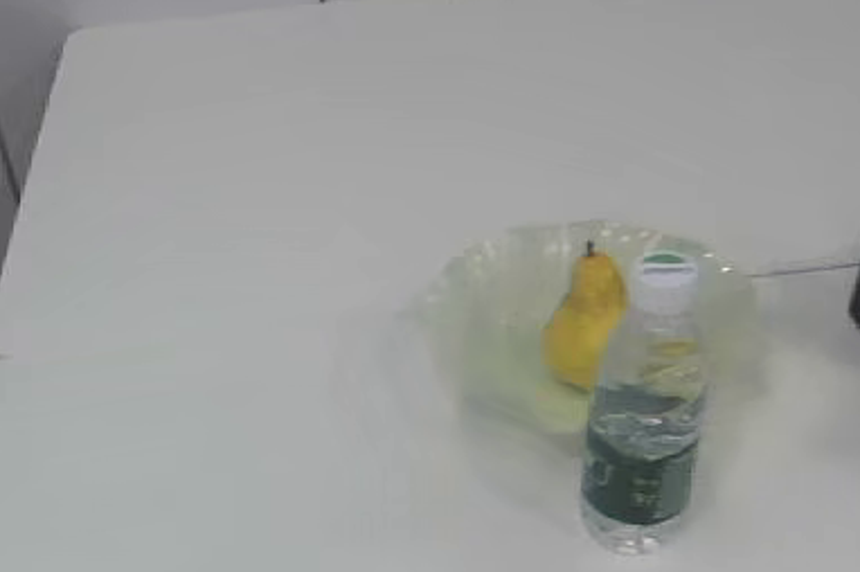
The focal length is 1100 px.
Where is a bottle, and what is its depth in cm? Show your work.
Pixel: (647, 408)
Endpoints: (595, 394), (701, 411)
Apparent size = √((701 - 595)² + (411 - 394)²) = 107 px
Actual size ≈ 5.4 cm
Distance from the camera = focal length × actual size / apparent size = 1100 × 5.4 / 107 = 55.5 cm
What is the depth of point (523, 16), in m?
1.20
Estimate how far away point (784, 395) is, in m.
0.72
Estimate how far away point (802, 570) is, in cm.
61.5
